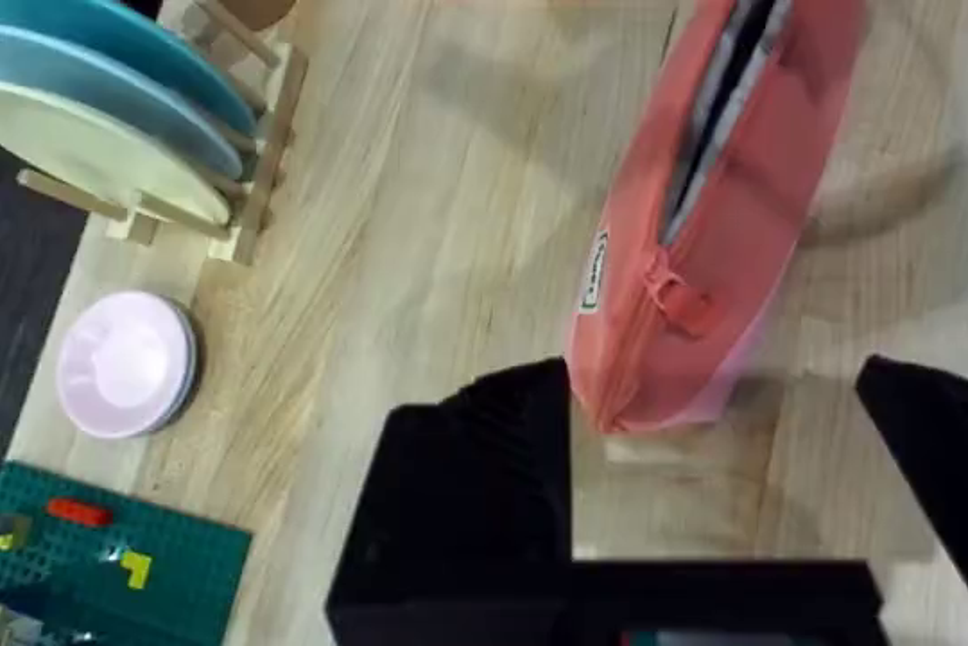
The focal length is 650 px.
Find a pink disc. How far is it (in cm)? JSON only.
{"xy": [128, 357], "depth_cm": 35.7}
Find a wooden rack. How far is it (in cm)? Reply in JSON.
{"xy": [278, 88], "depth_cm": 36.0}
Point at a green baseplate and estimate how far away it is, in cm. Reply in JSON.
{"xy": [63, 575], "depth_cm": 34.6}
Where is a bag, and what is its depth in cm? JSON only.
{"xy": [721, 171], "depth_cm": 22.6}
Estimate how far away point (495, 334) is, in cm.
33.0
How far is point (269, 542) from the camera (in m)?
0.333
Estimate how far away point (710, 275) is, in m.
0.232
